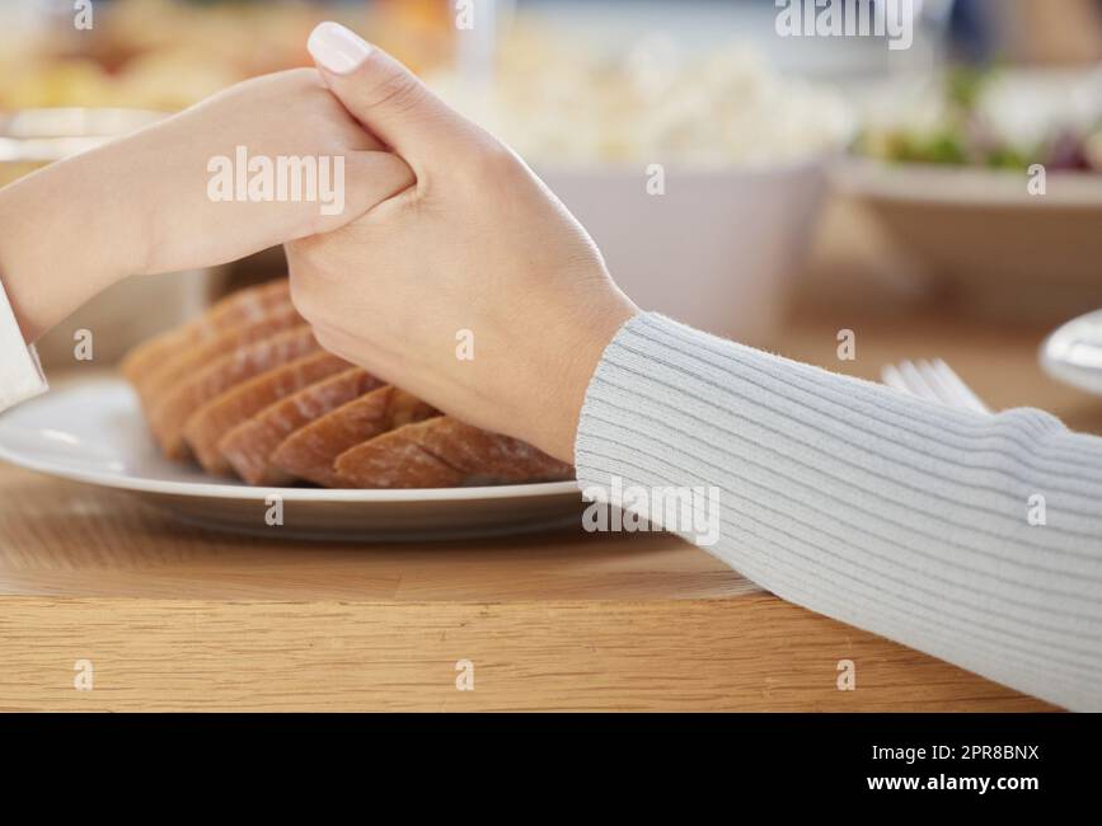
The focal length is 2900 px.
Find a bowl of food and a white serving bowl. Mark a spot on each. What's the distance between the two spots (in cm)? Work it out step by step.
Bowl of food: pixel (676, 169), depth ≈ 122.9 cm
White serving bowl: pixel (700, 238), depth ≈ 123.4 cm
Difference in the image plane ≈ 3.1 cm
Depth difference = 123.4 - 122.9 = 0.5 cm
Total distance = √(difference in the image plane² + depth difference²) = √(3.1² + 0.5²) = 3.1 cm
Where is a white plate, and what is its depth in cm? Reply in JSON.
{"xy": [197, 497], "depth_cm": 102.5}
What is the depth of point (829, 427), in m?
0.978
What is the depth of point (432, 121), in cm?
101.7
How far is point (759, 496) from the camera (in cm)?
97.6
